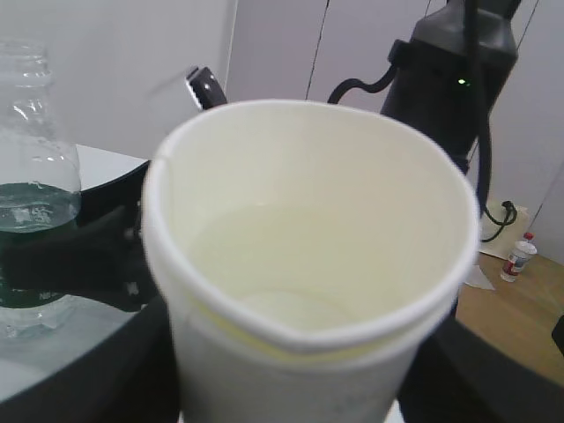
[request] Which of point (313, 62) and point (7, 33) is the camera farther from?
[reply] Point (313, 62) is further away.
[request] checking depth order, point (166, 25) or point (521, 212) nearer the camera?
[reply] Looks like point (166, 25).
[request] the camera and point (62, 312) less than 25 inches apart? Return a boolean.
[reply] true
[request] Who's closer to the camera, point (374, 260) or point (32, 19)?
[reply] The nearer one is point (374, 260).
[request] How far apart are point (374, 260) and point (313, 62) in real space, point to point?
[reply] Close to 73.1 inches.
